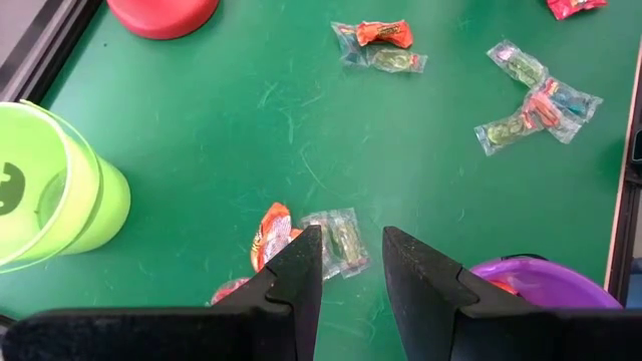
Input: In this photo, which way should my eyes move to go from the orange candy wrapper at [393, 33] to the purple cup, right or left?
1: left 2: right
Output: 2: right
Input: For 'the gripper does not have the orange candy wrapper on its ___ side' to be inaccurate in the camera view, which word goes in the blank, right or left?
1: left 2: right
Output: 2: right
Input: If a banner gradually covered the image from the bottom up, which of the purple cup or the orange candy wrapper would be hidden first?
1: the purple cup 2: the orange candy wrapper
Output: 1: the purple cup
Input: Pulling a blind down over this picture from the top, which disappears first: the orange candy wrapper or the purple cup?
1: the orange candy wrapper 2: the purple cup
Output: 1: the orange candy wrapper
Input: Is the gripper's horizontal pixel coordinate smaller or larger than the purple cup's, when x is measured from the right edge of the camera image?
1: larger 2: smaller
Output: 1: larger
